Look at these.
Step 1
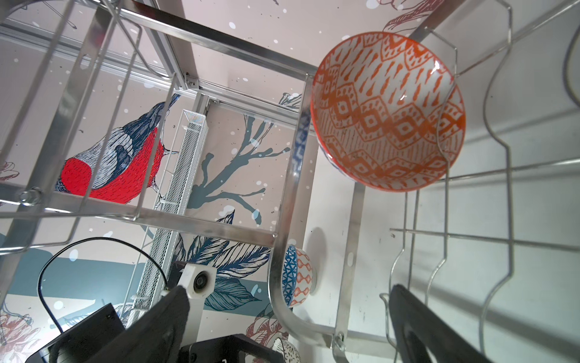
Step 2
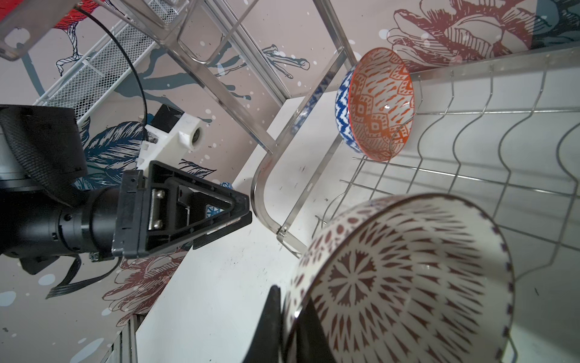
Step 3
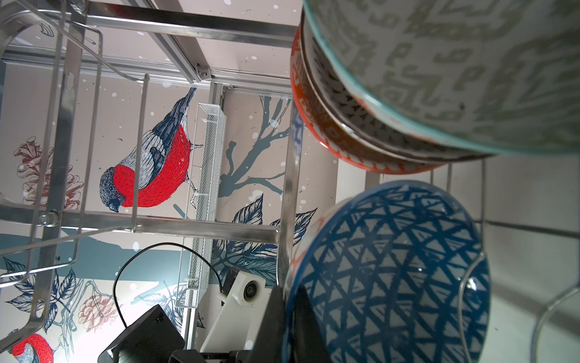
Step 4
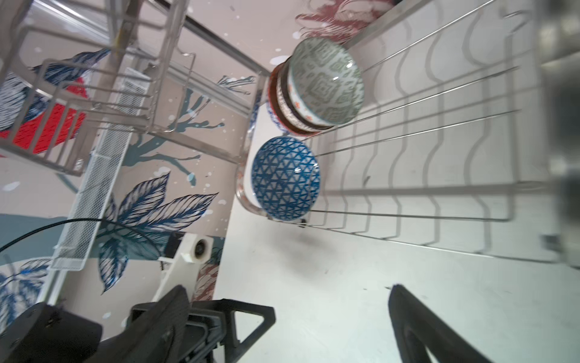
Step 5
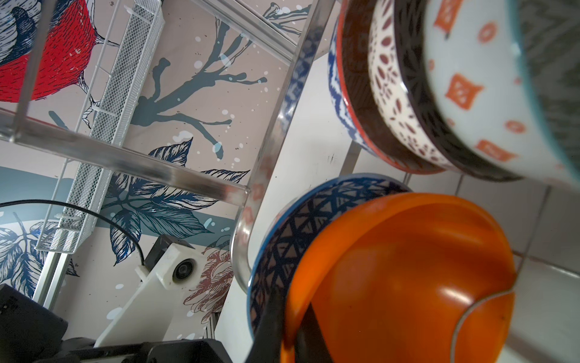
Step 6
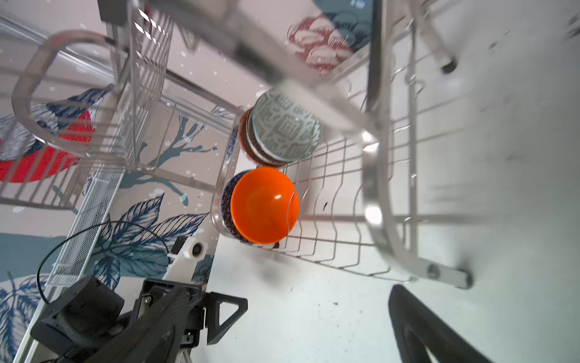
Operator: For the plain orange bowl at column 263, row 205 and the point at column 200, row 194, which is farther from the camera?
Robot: The point at column 200, row 194 is the farther one.
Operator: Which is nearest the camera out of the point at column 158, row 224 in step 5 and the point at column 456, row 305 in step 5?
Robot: The point at column 456, row 305 in step 5 is nearer.
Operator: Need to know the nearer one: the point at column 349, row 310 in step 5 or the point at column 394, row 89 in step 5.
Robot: The point at column 394, row 89 in step 5.
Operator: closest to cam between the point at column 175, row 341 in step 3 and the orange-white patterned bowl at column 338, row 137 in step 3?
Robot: That would be the orange-white patterned bowl at column 338, row 137 in step 3.
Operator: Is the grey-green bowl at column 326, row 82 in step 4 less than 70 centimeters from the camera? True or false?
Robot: True
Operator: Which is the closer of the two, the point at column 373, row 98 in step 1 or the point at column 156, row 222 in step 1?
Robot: Should be the point at column 156, row 222 in step 1.
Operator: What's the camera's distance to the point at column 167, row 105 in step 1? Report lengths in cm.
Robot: 46.8 centimeters from the camera.
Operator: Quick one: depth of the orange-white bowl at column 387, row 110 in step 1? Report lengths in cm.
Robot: Depth: 18.9 centimeters.
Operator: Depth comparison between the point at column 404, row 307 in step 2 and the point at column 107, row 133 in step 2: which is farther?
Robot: The point at column 107, row 133 in step 2, I'd say.
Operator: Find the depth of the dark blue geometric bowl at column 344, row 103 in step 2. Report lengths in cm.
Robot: Its depth is about 21.0 centimeters.
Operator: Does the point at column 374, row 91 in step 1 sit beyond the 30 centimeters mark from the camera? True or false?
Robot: False
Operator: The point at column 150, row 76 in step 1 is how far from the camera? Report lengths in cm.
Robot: Around 53.9 centimeters.
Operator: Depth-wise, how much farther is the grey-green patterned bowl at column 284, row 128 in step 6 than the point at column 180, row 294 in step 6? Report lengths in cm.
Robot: By about 28.8 centimeters.
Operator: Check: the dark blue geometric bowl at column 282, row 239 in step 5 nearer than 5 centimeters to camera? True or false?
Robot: False
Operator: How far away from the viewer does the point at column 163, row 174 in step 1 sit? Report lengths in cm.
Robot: Close to 54.3 centimeters.
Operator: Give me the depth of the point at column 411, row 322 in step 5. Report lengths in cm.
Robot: It's roughly 11.1 centimeters from the lens.
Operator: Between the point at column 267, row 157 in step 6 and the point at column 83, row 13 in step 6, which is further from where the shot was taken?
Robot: The point at column 83, row 13 in step 6, I'd say.
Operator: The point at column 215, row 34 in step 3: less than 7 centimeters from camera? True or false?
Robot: False
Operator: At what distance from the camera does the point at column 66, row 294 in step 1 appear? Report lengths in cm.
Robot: 47.4 centimeters or so.
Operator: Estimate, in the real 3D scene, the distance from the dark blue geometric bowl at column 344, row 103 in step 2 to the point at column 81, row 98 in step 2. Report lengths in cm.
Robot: Looks like 49.4 centimeters.
